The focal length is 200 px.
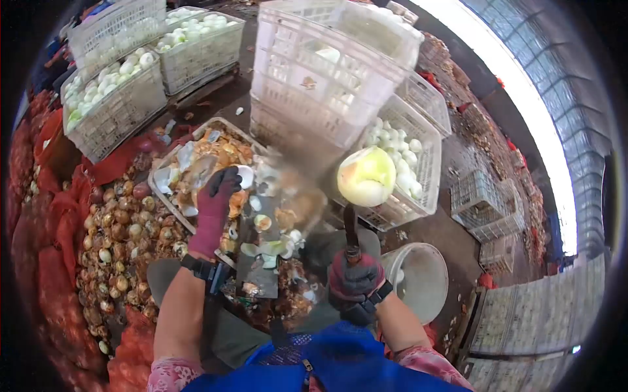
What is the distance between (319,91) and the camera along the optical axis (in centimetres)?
41.2

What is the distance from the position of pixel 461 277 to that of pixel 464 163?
110.8 cm

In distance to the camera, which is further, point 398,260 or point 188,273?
point 398,260

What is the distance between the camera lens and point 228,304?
0.69 meters

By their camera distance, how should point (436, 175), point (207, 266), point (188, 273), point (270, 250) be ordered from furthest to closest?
point (436, 175), point (270, 250), point (207, 266), point (188, 273)

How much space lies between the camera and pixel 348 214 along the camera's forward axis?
0.29 m

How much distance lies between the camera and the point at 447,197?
4.081ft

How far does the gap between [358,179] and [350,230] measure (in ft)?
0.34

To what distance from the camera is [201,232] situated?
30.9 cm

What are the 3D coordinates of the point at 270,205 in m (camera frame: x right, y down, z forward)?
(-0.115, 0.014, 0.569)

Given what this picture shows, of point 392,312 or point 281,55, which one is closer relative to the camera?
point 392,312

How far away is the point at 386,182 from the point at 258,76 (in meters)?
0.44

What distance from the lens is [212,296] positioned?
27.10 inches

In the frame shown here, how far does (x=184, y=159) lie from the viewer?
21.21 inches

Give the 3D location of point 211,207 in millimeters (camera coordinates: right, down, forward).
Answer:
(-169, 12, 315)

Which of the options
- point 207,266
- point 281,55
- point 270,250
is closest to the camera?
point 207,266

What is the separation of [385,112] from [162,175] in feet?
3.15

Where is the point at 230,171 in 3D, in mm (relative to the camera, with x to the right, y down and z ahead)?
(-151, -55, 355)

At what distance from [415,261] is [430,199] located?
1.050 ft

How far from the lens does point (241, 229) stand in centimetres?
50.8

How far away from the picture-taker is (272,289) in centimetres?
47.9

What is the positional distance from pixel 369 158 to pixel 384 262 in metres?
0.54

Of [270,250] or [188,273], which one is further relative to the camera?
[270,250]
